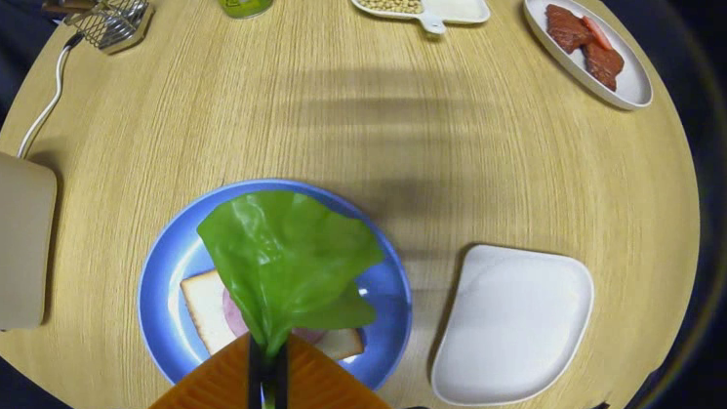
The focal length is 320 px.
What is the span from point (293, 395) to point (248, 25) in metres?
0.391

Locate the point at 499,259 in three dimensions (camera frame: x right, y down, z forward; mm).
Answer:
(111, 47, 237)

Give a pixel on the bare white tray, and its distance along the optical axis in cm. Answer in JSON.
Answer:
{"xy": [513, 323], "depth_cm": 22.8}

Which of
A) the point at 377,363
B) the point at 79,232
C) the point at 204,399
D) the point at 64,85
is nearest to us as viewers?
the point at 204,399

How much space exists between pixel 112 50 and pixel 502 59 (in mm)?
487

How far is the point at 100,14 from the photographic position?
8.58 inches

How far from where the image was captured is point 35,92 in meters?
0.302

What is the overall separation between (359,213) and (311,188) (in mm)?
39

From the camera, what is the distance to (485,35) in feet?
0.941

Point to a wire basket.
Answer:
(109, 16)

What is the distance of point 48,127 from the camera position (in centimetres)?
28.0

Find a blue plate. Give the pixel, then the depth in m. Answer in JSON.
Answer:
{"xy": [163, 292], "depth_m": 0.214}

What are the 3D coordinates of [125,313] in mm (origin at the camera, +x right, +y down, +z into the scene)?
(-216, 123, 224)

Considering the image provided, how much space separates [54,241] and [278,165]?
29.3cm

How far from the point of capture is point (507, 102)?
267mm

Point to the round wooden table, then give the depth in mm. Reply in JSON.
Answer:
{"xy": [340, 106], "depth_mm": 272}

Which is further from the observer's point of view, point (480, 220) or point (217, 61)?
point (217, 61)

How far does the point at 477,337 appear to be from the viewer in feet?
0.739

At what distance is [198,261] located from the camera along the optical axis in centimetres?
22.3

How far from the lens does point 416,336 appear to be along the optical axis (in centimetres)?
22.7

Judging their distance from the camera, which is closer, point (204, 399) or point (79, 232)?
point (204, 399)
